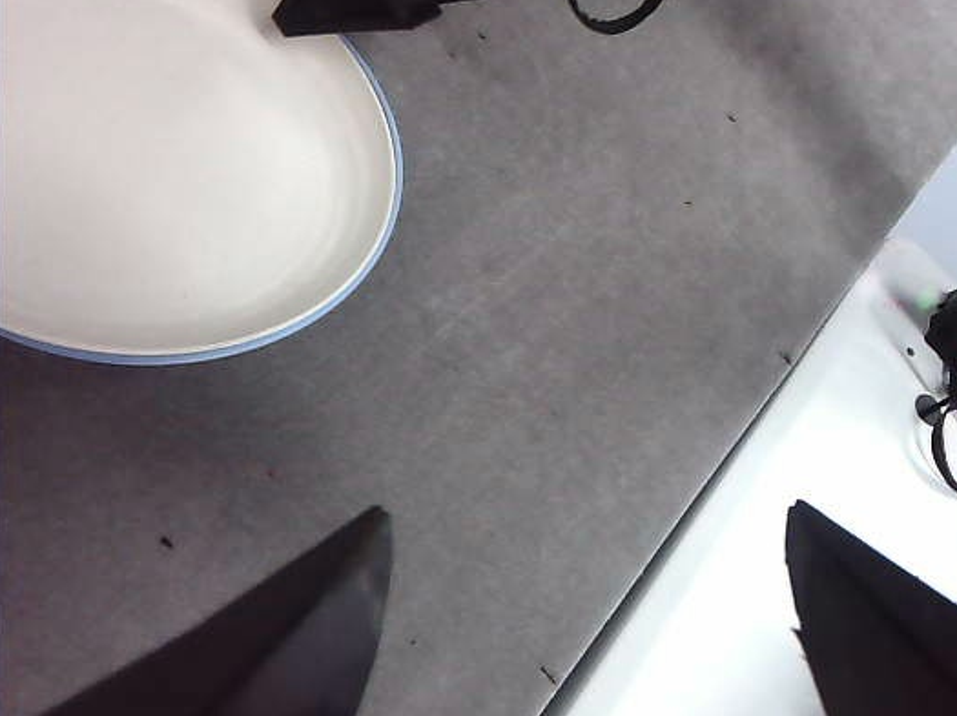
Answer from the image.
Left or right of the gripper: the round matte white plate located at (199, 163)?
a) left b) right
a) left

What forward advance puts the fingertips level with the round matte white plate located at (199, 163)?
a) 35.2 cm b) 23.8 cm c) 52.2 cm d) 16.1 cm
b) 23.8 cm

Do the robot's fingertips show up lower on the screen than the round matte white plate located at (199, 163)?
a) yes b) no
a) yes

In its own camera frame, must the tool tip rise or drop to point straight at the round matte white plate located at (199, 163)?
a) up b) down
a) up

